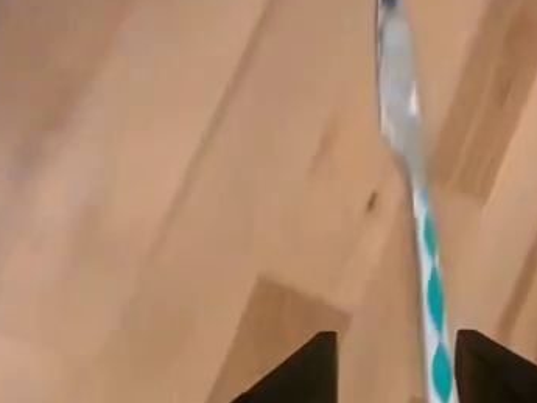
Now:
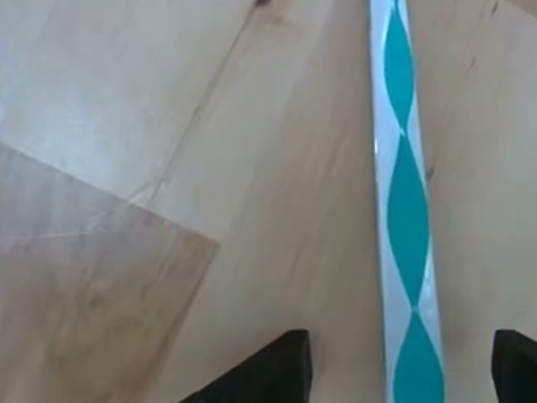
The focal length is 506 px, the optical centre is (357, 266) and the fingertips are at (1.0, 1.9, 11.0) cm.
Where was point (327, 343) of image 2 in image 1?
[397, 355]
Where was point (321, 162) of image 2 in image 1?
[393, 276]
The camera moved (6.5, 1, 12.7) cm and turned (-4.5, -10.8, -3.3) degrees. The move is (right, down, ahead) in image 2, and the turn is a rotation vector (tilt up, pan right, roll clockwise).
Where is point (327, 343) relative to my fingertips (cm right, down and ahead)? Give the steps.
Match in image 1: (397, 355)
Lens distortion: small
With the camera's turn undone = (397, 355) rotated by (4.5, 10.8, 3.3) degrees = (490, 322)
Shift in x = 490 - 327 = 163 px
Pixels from centre = 490 - 357 = 133 px
Depth = (focal length × move right - pixels from centre × move ahead) / shift = (506 × 6.5 - 133 × 12.7) / 163 = (3289 - 1689.1) / 163 = 1599.9 / 163 = 9.8 cm
Right of the camera = (x - centre x) × depth / focal length = (327 - 357) × 9.8 / 506 = -0.6 cm
Down from the camera = (y - centre y) × depth / focal length = (343 - 266) × 9.8 / 506 = 1.5 cm
Offset = (right, down, depth) - fingertips = (-0.6, 1.5, 9.8) - (1.0, 1.9, 11.0) = (-1.6, -0.4, -1.2) cm
Would the fingertips close on that exact spot? yes
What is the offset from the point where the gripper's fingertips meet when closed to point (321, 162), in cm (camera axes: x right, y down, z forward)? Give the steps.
Match in image 1: (393, 276)
Lens distortion: small
With the camera's turn undone = (393, 276) rotated by (4.5, 10.8, 3.3) degrees = (492, 241)
Shift in x = 492 - 321 = 171 px
Pixels from centre = 492 - 357 = 135 px
Depth = (focal length × move right - pixels from centre × move ahead) / shift = (506 × 6.5 - 135 × 12.7) / 171 = (3289 - 1714.5) / 171 = 1574.5 / 171 = 9.2 cm
Right of the camera = (x - centre x) × depth / focal length = (321 - 357) × 9.2 / 506 = -0.7 cm
Down from the camera = (y - centre y) × depth / focal length = (162 - 266) × 9.2 / 506 = -1.9 cm
Offset = (right, down, depth) - fingertips = (-0.7, -1.9, 9.2) - (1.0, 1.9, 11.0) = (-1.7, -3.8, -1.8) cm
Would the fingertips close on that exact spot? no
